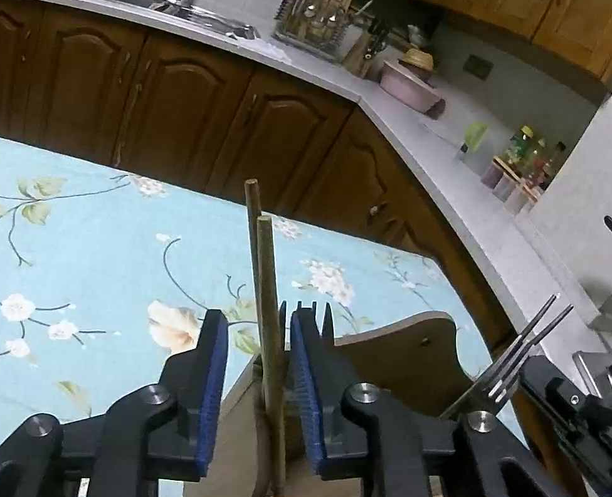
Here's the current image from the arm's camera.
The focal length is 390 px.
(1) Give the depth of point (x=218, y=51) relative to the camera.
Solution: 1.036 m
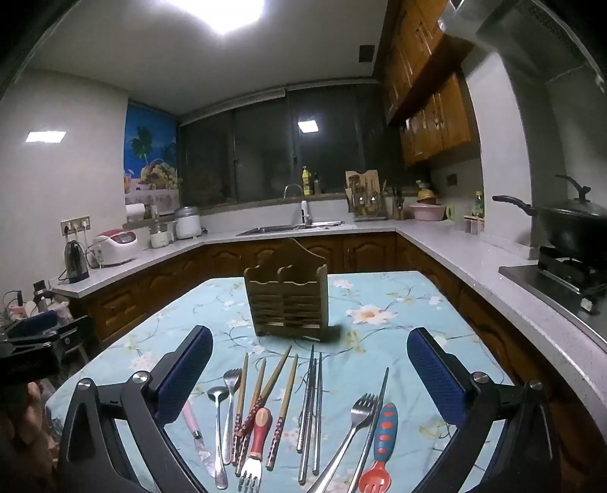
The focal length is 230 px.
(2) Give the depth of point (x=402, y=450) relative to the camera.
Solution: 0.176 m
